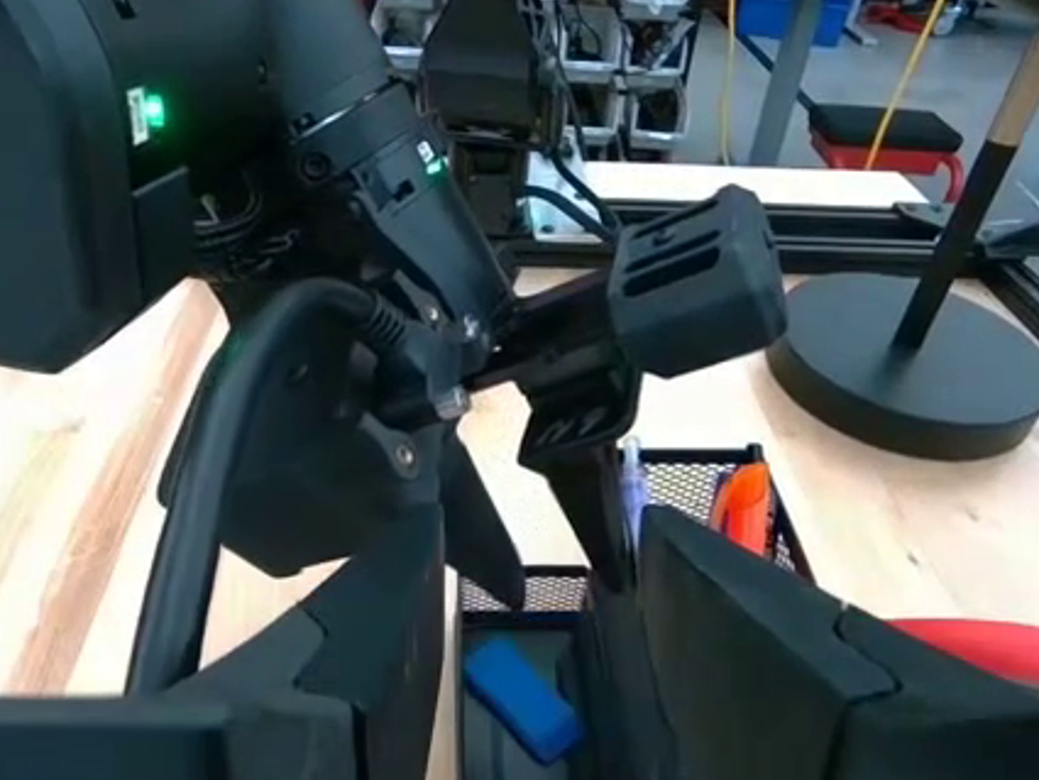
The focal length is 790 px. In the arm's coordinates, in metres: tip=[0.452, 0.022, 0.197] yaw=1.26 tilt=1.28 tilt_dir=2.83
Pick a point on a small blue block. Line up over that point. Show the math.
Small blue block: pixel (524, 702)
Where the gripper would land: below the picture
Offset right in the picture ≈ 0.015 m
Offset up in the picture ≈ 0.091 m
Picture right, in the arm's axes = (cos(yaw), sin(yaw)) = (cos(1.26), sin(1.26)) = (0.306, 0.952)
Picture up, in the arm's axes = (-sin(yaw), cos(yaw)) = (-0.952, 0.306)
Move = offset right × picture right + offset up × picture up = 0.015 × (0.306, 0.952) + 0.091 × (-0.952, 0.306) = (-0.082, 0.042) m
New position = tip + move = (0.452, 0.022) + (-0.082, 0.042) = (0.370, 0.064) m
Length of the move = √((-0.082)² + 0.042²) = 0.092 m
Lined up before moving (within 0.02 m)? 0.092 ≥ 0.02, so no
